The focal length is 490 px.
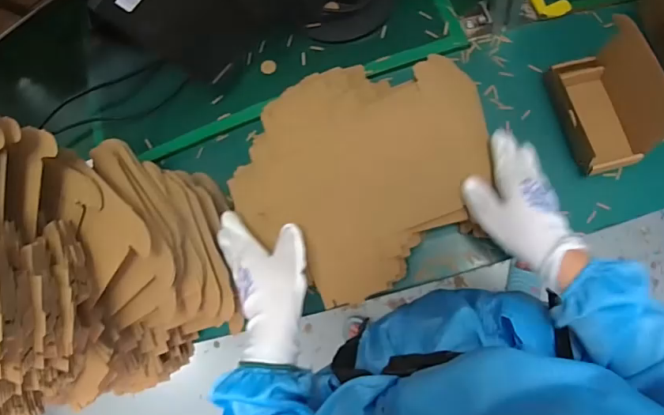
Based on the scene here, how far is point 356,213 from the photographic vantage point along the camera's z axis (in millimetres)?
533

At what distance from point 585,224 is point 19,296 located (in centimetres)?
63.4

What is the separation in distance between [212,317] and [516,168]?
1.198ft

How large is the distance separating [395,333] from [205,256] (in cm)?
22.0

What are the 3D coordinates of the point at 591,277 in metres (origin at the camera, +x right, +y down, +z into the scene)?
(0.226, 0.057, 0.378)

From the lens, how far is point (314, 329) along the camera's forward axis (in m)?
1.430

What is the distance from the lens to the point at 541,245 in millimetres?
422

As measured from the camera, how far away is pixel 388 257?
1.733 feet

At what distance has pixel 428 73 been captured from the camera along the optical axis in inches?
21.21

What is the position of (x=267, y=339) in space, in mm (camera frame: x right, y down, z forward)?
(-58, 118, 422)

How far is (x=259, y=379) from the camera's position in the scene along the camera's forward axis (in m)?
0.395

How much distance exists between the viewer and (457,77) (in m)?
0.551

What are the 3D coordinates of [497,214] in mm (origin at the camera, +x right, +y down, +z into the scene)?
(159, 6, 452)

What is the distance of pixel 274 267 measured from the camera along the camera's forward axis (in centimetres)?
46.3

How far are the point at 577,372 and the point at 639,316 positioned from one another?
90 mm

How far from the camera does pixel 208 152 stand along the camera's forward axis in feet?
2.375

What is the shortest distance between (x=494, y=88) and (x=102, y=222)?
516mm
